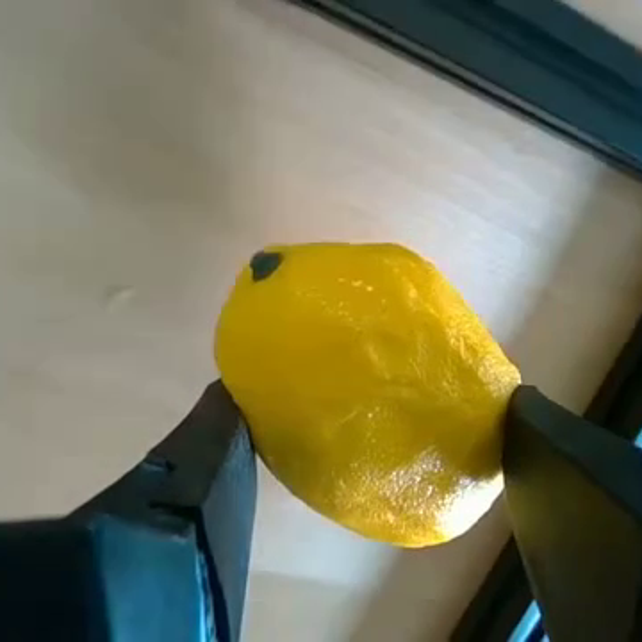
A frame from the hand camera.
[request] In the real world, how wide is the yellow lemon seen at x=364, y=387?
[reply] 2.3 inches
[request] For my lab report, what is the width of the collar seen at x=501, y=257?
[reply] can't see any collar
